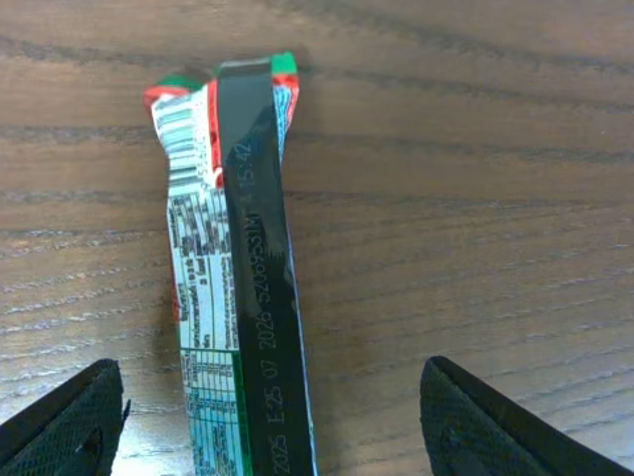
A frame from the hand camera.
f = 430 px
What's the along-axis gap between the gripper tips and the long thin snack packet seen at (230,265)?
Approximately 0.7cm.

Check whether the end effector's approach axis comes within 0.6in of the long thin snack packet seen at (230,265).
No.

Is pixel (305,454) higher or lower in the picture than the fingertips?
Lower.

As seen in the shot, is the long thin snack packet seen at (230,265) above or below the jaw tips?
Above.

